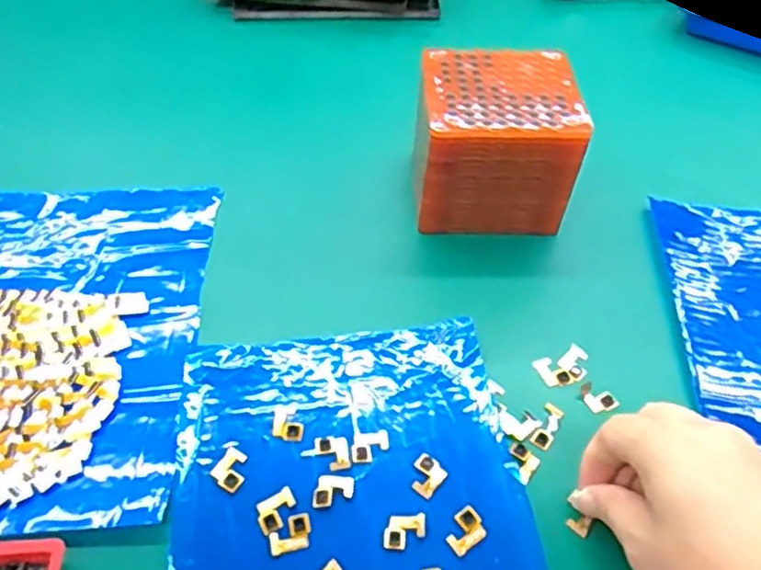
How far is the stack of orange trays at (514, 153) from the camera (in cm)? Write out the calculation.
Endpoints: (503, 50), (503, 234)
Physical span ≈ 11.5 cm
Span in pixels = 234 - 50 = 184 px
Focal length ≈ 680 px
Depth = focal length · physical span / span in pixels = 680 · 11.5 / 184 = 42.5 cm
